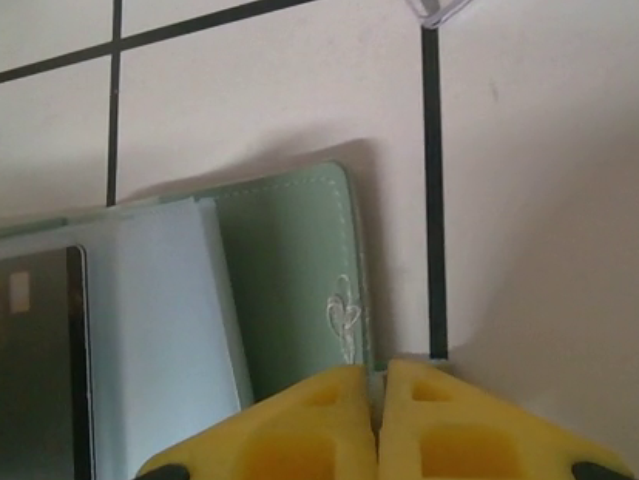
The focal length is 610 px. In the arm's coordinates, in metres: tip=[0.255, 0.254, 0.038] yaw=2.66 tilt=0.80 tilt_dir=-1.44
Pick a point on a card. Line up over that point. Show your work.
Card: at (23, 392)
Where the gripper would land: (452, 373)
Gap right in the image ≈ -0.121 m
Gap up in the image ≈ -0.011 m
Image right, in the arm's axes = (cos(yaw), sin(yaw)) = (cos(2.66), sin(2.66)) = (-0.886, 0.463)
Image up, in the arm's axes = (-sin(yaw), cos(yaw)) = (-0.463, -0.886)
Move = gap right × image right + gap up × image up = -0.121 × (-0.886, 0.463) + (-0.011) × (-0.463, -0.886) = (0.112, -0.046) m
Target = tip + move = (0.255, 0.254) + (0.112, -0.046) = (0.367, 0.208) m
Distance to move = √(0.112² + (-0.046)²) = 0.121 m
Already lined up (within 0.02 m)? 0.121 ≥ 0.02, so no
